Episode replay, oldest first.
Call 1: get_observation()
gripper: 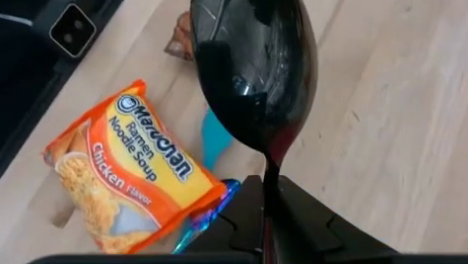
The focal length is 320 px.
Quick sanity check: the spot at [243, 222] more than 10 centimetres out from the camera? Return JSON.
{"answer": false}
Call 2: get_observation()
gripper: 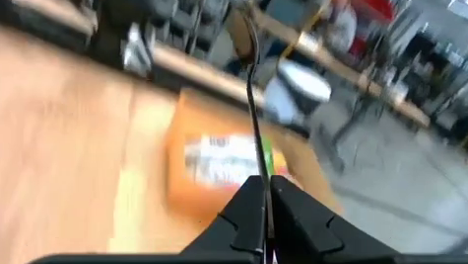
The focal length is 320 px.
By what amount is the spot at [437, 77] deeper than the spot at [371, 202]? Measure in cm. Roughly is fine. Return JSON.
{"answer_cm": 207}
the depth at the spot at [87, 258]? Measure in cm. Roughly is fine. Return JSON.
{"answer_cm": 3}
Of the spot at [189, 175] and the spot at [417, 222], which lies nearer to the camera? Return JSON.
{"answer": "spot at [189, 175]"}
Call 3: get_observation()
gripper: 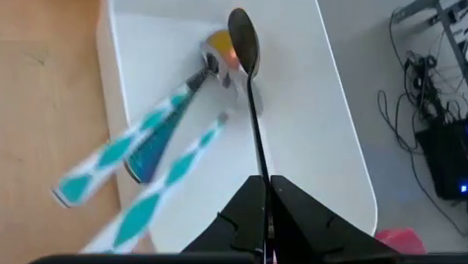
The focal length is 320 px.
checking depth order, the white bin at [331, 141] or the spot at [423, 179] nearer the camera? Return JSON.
{"answer": "white bin at [331, 141]"}
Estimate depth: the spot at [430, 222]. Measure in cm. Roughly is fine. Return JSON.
{"answer_cm": 187}
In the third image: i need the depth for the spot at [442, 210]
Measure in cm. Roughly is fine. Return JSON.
{"answer_cm": 199}
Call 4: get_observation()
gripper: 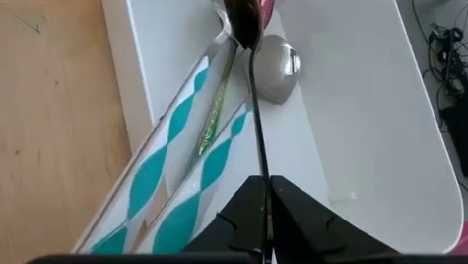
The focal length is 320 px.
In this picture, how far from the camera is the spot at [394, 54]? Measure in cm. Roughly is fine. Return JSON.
{"answer_cm": 17}
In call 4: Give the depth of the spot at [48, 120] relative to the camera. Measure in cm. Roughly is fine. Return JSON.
{"answer_cm": 15}
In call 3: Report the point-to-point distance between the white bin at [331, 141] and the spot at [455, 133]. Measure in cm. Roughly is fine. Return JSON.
{"answer_cm": 217}
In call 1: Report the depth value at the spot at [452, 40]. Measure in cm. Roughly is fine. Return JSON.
{"answer_cm": 30}
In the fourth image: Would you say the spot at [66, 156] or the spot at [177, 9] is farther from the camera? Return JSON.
{"answer": "spot at [177, 9]"}
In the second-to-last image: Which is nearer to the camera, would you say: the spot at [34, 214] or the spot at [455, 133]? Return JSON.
{"answer": "spot at [34, 214]"}
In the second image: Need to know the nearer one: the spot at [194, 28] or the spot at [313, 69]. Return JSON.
{"answer": "spot at [194, 28]"}
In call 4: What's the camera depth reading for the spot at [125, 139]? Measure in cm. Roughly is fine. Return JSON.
{"answer_cm": 16}
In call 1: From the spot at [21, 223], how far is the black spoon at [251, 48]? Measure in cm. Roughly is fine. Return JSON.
{"answer_cm": 32}
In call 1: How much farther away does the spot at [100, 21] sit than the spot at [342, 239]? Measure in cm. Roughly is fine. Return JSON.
{"answer_cm": 30}
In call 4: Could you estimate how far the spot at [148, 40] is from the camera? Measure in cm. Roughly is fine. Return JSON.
{"answer_cm": 18}
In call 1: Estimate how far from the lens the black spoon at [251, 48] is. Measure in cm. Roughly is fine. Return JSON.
{"answer_cm": 8}
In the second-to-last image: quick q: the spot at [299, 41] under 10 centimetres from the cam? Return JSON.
{"answer": false}
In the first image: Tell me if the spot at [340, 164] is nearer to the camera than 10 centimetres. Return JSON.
{"answer": false}
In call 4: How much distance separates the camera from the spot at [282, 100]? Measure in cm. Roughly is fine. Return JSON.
{"answer_cm": 21}
